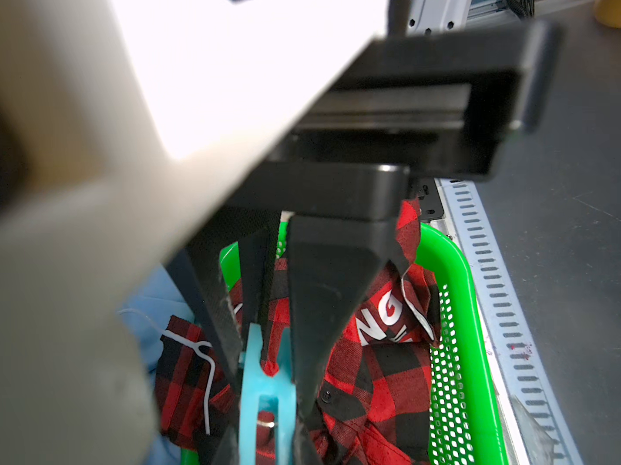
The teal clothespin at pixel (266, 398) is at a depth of 3.3 in.
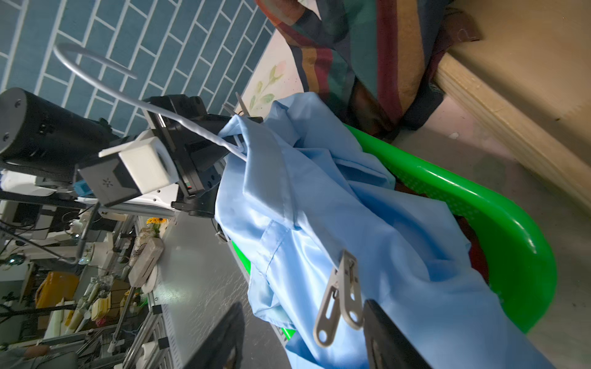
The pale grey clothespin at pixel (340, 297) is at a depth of 4.5 in.
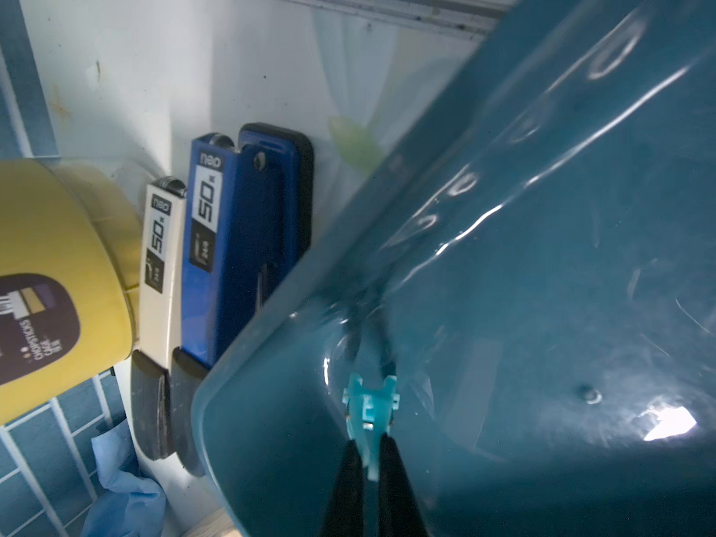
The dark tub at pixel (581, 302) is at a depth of 3.7 in.
